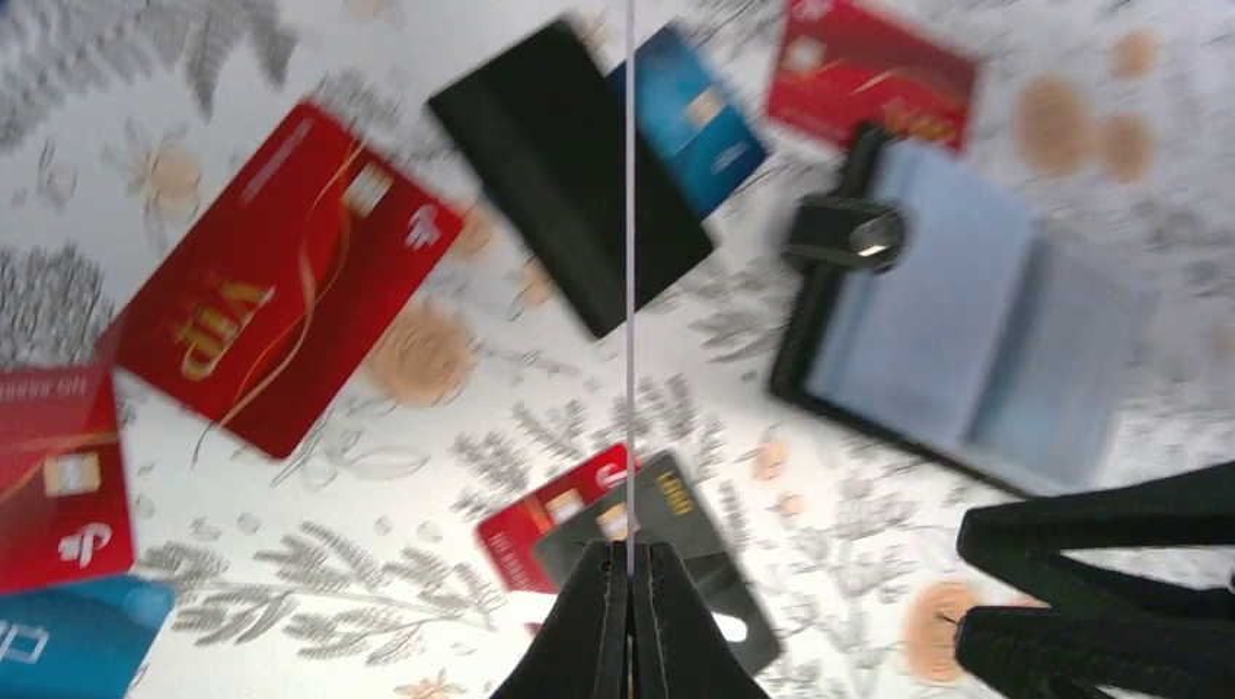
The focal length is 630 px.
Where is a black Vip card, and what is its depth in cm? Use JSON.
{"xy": [670, 520], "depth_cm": 20.4}
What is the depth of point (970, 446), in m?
0.23
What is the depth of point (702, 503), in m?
0.21
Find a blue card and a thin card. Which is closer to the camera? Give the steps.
Blue card: pixel (692, 124), depth ≈ 20.3 cm
Thin card: pixel (251, 326), depth ≈ 16.7 cm
Comparison: 16.7 < 20.3
Closer to the camera: thin card
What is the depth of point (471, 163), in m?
0.18
